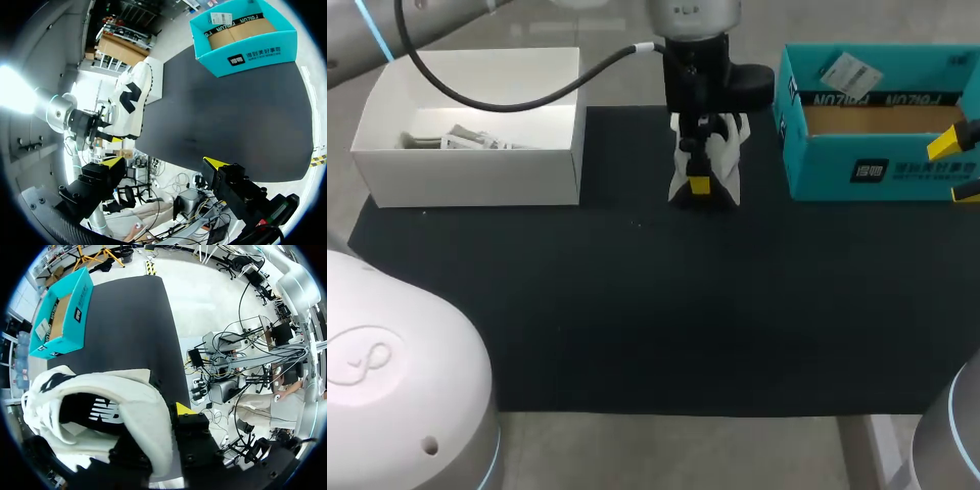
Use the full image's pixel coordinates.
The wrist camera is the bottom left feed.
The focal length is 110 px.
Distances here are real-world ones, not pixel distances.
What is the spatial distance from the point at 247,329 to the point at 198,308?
1151 mm

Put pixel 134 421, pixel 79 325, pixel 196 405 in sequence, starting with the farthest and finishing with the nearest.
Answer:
pixel 196 405, pixel 79 325, pixel 134 421

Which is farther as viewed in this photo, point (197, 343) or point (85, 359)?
point (197, 343)

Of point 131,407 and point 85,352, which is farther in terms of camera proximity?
point 85,352

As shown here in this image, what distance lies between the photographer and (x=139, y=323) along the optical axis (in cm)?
41.7

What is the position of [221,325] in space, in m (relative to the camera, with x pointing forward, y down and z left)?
(1.435, -0.612, -0.874)

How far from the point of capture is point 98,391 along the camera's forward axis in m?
0.069

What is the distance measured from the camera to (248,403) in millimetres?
928

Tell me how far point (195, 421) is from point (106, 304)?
554mm

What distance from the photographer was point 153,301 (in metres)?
0.442

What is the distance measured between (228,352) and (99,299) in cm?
129.3

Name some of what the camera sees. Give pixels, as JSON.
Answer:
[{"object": "shoebox", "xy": [56, 321]}, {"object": "shoe", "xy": [102, 408]}]

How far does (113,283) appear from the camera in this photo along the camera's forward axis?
413 millimetres

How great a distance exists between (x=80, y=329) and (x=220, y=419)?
5.757ft

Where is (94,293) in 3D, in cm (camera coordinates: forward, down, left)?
(38.6, -39.0, 38.7)

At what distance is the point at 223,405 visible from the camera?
50.88 inches

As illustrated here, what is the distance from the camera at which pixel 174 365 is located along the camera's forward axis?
0.427 m

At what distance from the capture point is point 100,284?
0.397 metres
